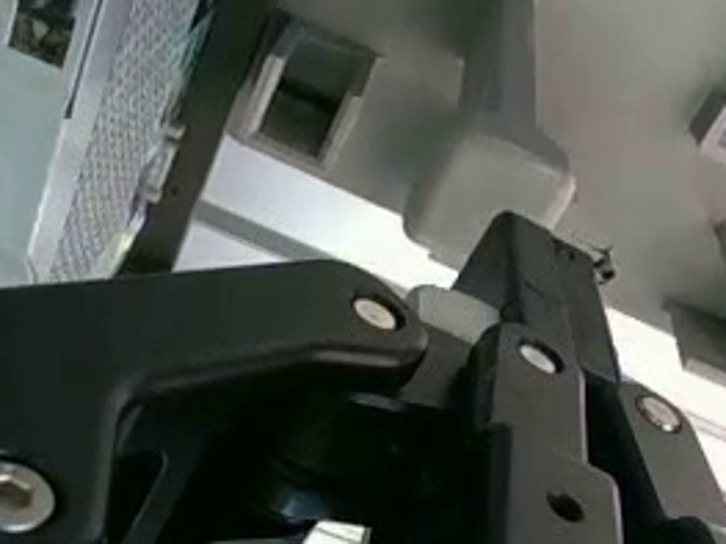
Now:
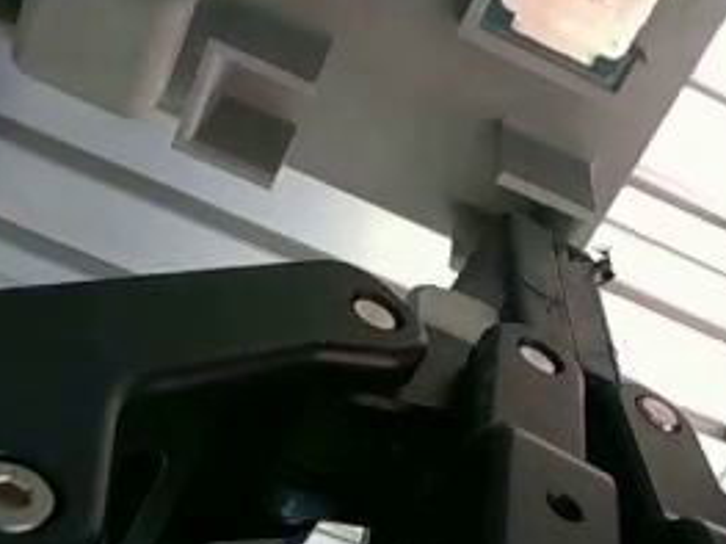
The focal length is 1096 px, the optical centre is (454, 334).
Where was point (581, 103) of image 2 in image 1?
out of view
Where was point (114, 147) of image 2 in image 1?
[342, 245]
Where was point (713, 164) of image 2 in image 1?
out of view
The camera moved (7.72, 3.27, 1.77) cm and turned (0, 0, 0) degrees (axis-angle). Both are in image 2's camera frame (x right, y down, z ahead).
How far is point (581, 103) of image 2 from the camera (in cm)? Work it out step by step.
Same point in image 1: out of view, so can't triangulate
Estimated depth ~ 35.6 cm
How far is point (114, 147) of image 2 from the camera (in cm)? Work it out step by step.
Same point in image 1: (342, 245)
Lens distortion: small
Without the rotation = (342, 245) rotated by (0, 0, 0) degrees = (342, 245)
Shift in x = 342 - 114 = 228 px
Pixels from centre = 342 - 454 = -112 px
Depth = (focal length * move right - pixels from centre * move ahead) / shift = (1096 * 7.72 - (-112) * 1.77) / 228 = (8461.12 - (-198.24)) / 228 = 8659.36 / 228 = 38.0 cm
